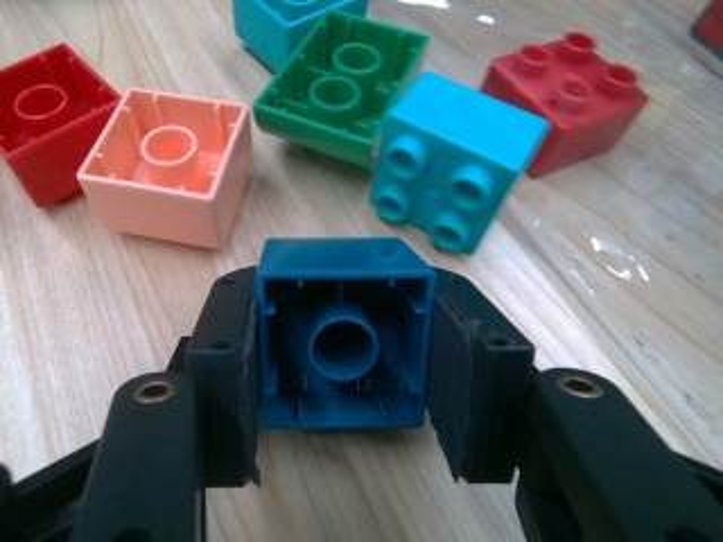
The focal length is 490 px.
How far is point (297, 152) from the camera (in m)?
0.146
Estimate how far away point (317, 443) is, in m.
0.097
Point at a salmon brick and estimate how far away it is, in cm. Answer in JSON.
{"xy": [168, 168], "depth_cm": 11.3}
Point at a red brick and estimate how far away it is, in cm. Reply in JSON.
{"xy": [35, 134], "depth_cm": 12.4}
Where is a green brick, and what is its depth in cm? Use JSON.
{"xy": [340, 86], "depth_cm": 12.9}
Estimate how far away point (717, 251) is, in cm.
13.0
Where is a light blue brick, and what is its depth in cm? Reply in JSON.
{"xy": [457, 159], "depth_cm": 10.7}
